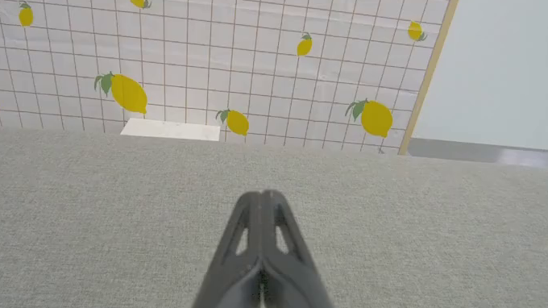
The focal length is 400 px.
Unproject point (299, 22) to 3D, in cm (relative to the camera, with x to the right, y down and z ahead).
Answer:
(5.2, -28.1, 85.5)

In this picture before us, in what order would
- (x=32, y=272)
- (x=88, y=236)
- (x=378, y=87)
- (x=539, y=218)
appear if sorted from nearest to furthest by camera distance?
(x=32, y=272)
(x=88, y=236)
(x=539, y=218)
(x=378, y=87)

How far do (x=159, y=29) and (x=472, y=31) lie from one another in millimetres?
797

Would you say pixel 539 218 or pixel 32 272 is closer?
pixel 32 272

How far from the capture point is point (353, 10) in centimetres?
85.2

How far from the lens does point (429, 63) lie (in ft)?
3.013

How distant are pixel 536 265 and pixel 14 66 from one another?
3.303 feet

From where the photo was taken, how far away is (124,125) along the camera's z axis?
3.060 feet

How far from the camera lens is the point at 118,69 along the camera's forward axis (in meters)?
0.875

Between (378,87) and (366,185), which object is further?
(378,87)

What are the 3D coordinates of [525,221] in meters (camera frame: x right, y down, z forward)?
(0.229, 0.062, 0.367)

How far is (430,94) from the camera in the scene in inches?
45.05

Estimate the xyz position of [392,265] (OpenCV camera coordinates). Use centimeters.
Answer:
(8.6, 8.1, 28.5)

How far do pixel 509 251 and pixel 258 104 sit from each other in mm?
689

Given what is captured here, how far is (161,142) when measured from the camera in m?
0.418

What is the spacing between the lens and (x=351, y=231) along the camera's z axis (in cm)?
31.5

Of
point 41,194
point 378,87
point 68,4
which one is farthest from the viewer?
point 378,87

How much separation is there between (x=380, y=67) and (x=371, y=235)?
0.677 meters

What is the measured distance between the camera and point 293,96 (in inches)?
36.90

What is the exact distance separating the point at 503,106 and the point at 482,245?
1013mm

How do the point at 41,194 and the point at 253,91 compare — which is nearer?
the point at 41,194

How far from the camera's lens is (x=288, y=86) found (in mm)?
924

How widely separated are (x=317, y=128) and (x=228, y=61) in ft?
0.889
